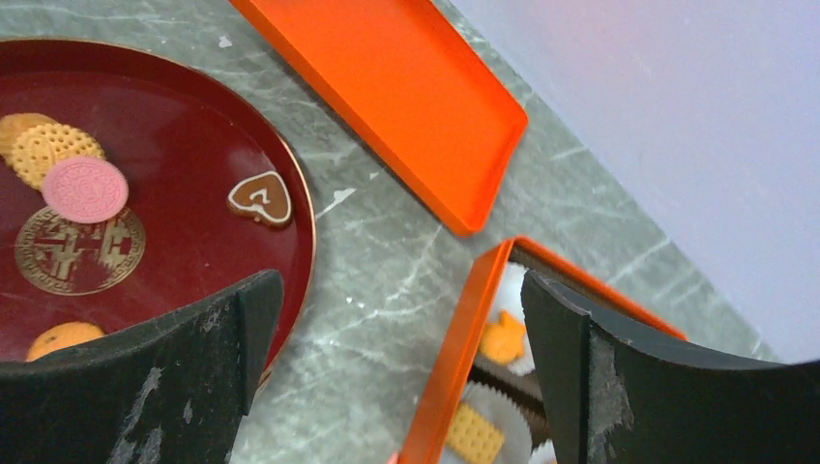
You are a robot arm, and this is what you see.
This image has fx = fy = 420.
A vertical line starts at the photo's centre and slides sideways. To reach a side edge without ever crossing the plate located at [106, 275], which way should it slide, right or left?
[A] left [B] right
B
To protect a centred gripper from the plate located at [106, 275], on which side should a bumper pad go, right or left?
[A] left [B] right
A
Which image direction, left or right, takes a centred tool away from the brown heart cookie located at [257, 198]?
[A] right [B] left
A
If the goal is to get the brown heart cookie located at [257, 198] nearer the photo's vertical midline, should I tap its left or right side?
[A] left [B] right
A
